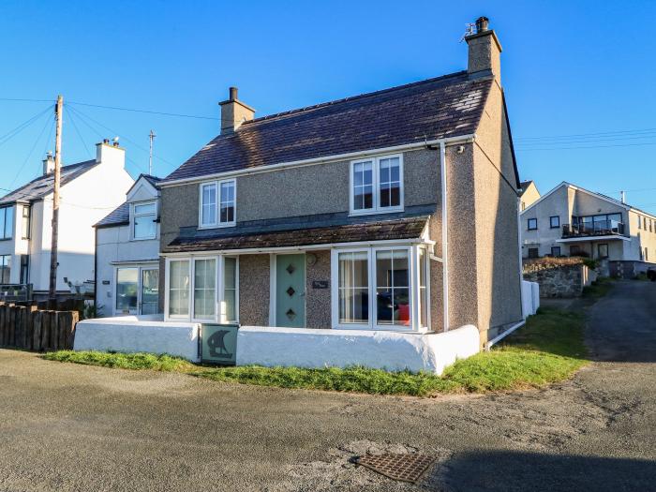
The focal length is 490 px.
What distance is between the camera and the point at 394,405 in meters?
7.72

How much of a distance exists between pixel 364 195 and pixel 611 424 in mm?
8510

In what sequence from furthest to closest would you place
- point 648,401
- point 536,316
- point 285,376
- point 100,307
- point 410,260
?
1. point 100,307
2. point 536,316
3. point 410,260
4. point 285,376
5. point 648,401

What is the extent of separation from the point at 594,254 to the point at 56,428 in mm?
49374

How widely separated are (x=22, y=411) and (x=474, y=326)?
30.0 ft

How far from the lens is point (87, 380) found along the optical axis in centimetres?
991

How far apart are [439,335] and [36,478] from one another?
267 inches

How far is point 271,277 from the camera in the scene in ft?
48.0

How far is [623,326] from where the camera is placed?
1653cm

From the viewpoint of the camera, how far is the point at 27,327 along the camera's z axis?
588 inches

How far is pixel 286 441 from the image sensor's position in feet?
19.8

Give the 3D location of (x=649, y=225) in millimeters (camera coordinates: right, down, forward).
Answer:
(34572, -2214, 53156)

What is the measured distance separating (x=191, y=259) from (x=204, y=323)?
13.9 feet

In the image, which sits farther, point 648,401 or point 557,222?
point 557,222

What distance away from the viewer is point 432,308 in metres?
12.4

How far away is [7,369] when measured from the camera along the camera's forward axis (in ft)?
37.0

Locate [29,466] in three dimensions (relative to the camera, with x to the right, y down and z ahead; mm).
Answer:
(-3211, 2369, 5324)

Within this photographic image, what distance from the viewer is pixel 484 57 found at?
14797 millimetres

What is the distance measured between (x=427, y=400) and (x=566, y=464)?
2932 millimetres

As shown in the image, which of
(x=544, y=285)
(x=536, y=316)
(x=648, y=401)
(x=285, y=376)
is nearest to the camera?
(x=648, y=401)

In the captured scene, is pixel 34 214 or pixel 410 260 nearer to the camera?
pixel 410 260

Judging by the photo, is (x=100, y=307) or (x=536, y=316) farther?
(x=100, y=307)

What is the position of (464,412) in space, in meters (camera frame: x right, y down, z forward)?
(1.99, 2.43, 7.21)
